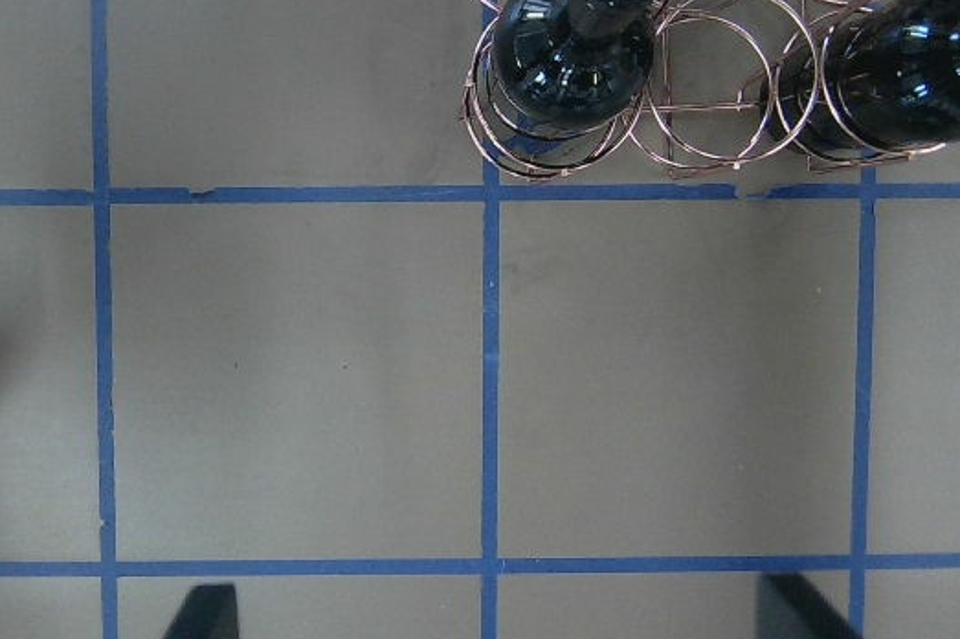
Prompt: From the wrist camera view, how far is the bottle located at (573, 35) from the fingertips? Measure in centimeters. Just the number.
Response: 24.5

